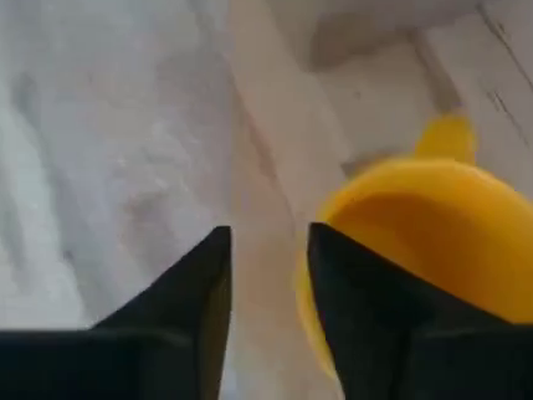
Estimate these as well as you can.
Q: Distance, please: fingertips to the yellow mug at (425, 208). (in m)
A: about 0.092 metres
